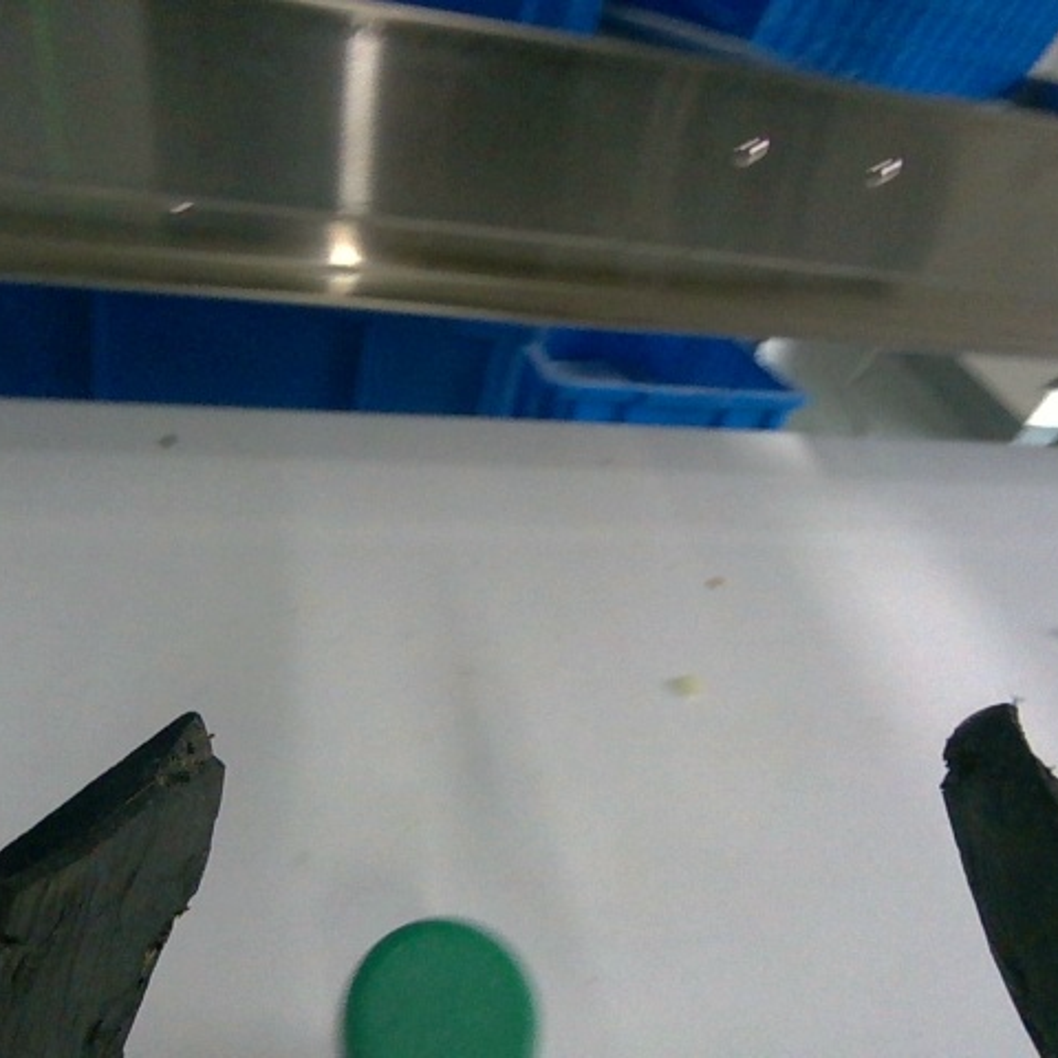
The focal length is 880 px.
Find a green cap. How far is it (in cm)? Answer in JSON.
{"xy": [439, 999], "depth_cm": 16.2}
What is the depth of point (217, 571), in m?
0.323
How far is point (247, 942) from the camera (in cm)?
23.5
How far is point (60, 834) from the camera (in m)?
0.077
